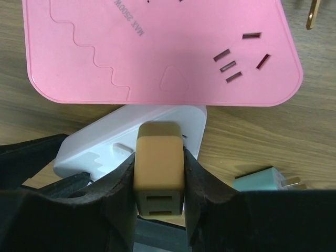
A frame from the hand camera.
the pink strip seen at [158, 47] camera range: 9.0 cm
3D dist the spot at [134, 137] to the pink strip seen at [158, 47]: 6.8 cm
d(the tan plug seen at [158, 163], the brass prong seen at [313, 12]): 10.9 cm
